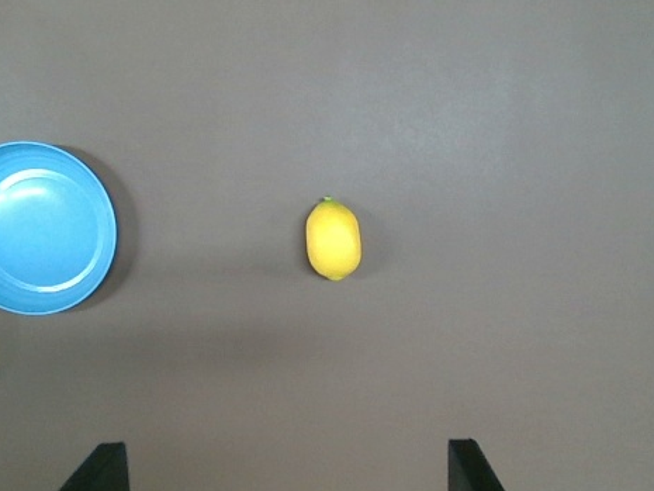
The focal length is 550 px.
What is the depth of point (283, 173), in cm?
63.1
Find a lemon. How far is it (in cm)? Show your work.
Pixel: (332, 227)
Edges: (334, 200), (334, 280)
Span in pixels = 280 − 200 = 80 px
Physical span ≈ 8.8 cm
Distance = focal length × physical span / span in pixels = 550 × 8.8 / 80 = 60.5 cm
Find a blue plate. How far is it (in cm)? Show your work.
Pixel: (30, 218)
Edges: (29, 142), (29, 314)
Span in pixels = 314 − 142 = 172 px
Physical span ≈ 19.7 cm
Distance = focal length × physical span / span in pixels = 550 × 19.7 / 172 = 63.0 cm
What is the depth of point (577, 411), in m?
0.66
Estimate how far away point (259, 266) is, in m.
0.65
